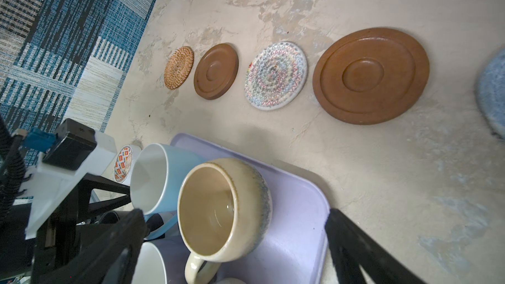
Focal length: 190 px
the brown wooden coaster at (x=370, y=76) side-to-side offset ... right: 155 millimeters
the brown wooden coaster at (x=370, y=76) above/below tool axis (wrist cam) ... up: 29 millimeters
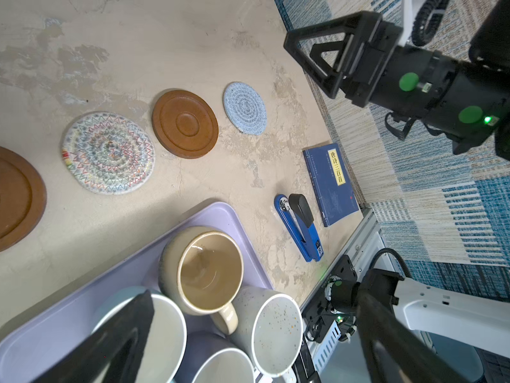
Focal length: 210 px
the blue-grey woolly coaster at (x=244, y=104) side-to-side offset ... left: 25 millimeters
the speckled white cup at (x=267, y=335) above/below tool axis (wrist cam) ... down: 227 millimeters
